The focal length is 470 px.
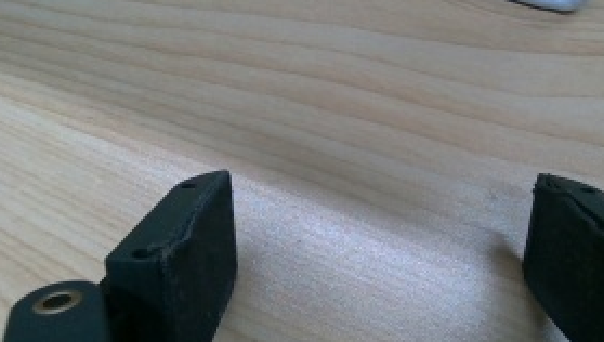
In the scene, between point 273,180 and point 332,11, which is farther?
point 332,11

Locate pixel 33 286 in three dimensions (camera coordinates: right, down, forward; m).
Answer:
(-0.059, 0.026, 0.108)

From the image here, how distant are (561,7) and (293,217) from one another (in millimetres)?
104

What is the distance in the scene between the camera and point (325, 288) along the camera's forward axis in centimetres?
10.2

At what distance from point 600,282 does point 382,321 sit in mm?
45

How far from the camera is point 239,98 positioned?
0.431ft

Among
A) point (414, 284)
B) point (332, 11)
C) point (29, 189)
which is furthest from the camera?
point (332, 11)

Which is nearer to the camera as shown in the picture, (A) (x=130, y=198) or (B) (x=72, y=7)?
(A) (x=130, y=198)

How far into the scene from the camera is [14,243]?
11.4 centimetres

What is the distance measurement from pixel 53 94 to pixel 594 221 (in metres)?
0.14

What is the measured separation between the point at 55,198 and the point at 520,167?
11.5 cm

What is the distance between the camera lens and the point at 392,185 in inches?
4.49

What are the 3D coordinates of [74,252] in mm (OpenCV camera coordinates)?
(-52, 19, 111)

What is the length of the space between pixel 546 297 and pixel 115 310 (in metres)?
0.08

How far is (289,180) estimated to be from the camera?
0.12 m

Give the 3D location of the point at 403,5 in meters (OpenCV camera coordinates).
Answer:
(0.032, -0.051, 0.146)

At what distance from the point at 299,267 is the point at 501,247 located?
0.05m

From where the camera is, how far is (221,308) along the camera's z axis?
9.1cm

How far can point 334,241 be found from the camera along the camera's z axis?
108mm

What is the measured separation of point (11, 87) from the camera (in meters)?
0.14

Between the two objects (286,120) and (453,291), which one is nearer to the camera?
(453,291)

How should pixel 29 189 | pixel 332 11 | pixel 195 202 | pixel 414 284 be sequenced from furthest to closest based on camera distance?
pixel 332 11, pixel 29 189, pixel 414 284, pixel 195 202

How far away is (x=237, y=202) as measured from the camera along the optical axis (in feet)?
0.38
